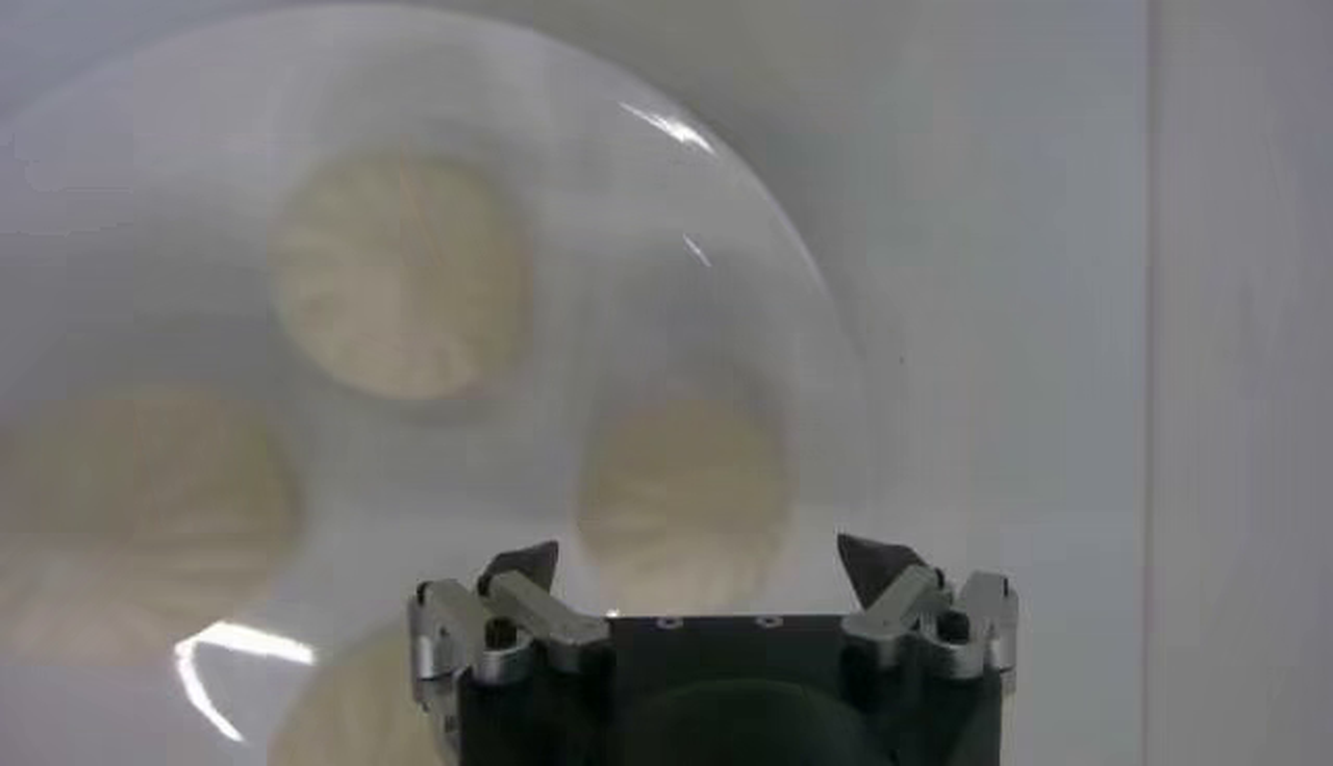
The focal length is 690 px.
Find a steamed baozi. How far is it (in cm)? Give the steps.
Position in the image: (398, 271)
Opposite edges: (271, 277), (532, 277)
Size in the image = 532 − 271 = 261 px
Physical size ≈ 8.4 cm
Distance = focal length × physical size / size in the image = 690 × 8.4 / 261 = 22.2 cm
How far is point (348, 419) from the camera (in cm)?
23.0
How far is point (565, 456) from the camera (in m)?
0.252
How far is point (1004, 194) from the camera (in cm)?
31.3
